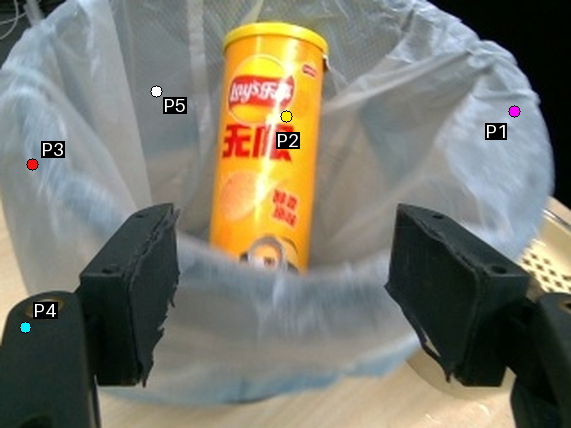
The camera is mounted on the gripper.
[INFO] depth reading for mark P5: 256 mm
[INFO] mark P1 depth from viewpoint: 196 mm
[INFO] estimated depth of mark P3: 126 mm
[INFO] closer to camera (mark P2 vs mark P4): mark P4
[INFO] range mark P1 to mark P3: 212 mm
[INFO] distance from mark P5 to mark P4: 227 mm
